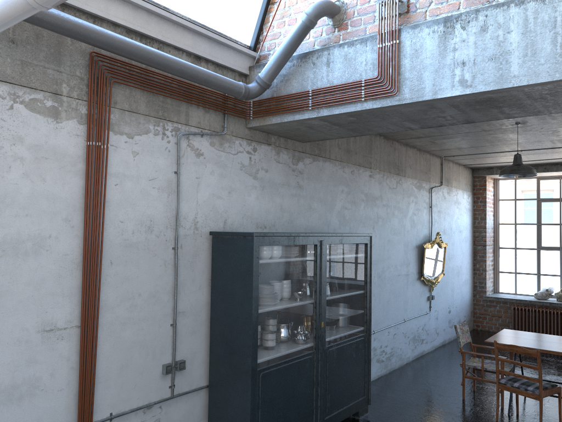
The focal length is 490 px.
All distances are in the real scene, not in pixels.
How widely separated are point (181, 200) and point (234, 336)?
1.36 meters

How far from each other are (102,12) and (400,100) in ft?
8.40

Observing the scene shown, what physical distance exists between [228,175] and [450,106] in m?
2.25

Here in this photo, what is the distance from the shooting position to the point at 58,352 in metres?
3.61

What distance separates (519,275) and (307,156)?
823cm

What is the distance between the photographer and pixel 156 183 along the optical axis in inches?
170

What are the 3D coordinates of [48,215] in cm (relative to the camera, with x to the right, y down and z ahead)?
(-170, 3, 356)

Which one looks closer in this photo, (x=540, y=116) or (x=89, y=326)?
(x=89, y=326)

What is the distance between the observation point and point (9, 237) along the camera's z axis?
334cm

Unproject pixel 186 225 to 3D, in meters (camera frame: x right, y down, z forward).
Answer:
(-0.90, 0.14, 4.60)

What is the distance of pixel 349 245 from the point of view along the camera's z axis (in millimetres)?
5915

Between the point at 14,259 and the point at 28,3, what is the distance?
2.26 meters

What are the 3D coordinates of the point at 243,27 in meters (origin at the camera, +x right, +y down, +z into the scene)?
(-0.40, -1.95, 5.18)

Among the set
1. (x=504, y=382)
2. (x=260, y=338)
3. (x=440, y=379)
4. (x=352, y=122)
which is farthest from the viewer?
(x=440, y=379)

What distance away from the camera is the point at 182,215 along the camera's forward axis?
4.57 meters

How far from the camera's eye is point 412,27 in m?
4.16

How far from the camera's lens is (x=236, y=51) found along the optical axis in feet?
16.9

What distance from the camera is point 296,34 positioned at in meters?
4.64

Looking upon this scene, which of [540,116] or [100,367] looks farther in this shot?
[540,116]

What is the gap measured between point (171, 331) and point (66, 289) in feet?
3.68

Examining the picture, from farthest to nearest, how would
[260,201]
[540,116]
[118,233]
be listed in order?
[540,116], [260,201], [118,233]

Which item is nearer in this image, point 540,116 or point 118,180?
point 118,180

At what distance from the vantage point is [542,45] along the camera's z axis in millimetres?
3543
